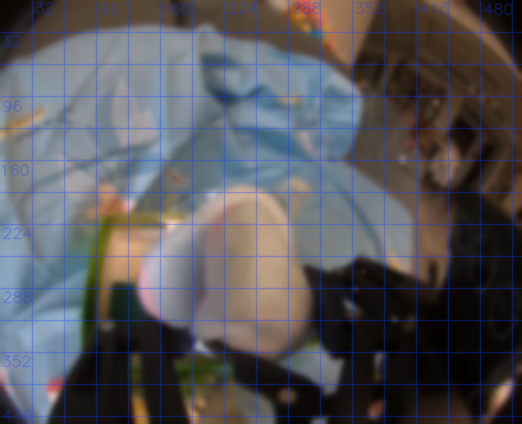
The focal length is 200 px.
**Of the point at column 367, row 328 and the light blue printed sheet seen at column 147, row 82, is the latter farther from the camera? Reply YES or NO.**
YES.

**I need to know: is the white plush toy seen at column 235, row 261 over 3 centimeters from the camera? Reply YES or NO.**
YES.

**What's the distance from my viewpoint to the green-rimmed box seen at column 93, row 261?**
Around 18.7 centimeters.

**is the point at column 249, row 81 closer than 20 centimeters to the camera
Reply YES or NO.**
NO.

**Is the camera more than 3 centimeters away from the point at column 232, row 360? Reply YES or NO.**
YES.

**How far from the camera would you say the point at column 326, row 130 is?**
Around 60.1 centimeters.

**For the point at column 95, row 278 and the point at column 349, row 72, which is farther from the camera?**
The point at column 349, row 72.

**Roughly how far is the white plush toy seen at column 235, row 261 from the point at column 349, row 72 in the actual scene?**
Around 154.5 centimeters.

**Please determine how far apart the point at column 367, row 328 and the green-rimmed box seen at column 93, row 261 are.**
Around 28.1 centimeters.

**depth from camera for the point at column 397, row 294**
Around 10.5 centimeters.

